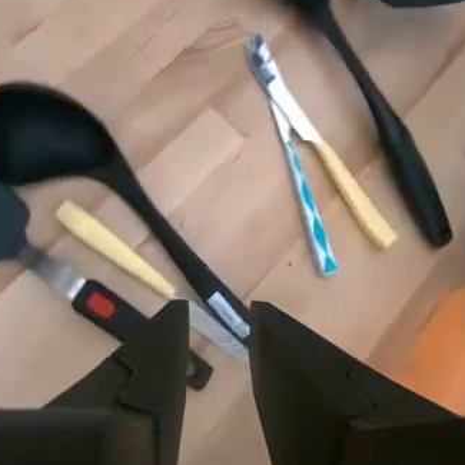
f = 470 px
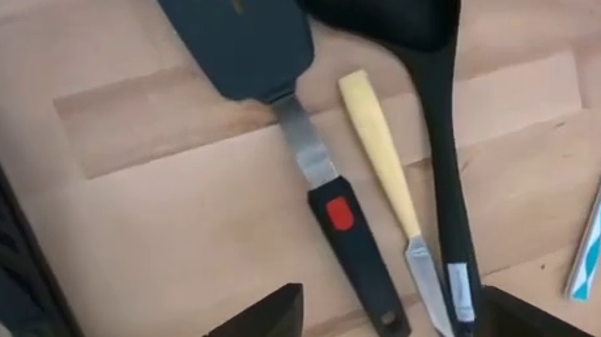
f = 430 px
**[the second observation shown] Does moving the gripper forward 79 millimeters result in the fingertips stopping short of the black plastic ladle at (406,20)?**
Yes

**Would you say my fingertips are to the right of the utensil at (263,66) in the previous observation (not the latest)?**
No

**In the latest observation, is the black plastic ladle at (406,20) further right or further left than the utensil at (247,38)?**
Right

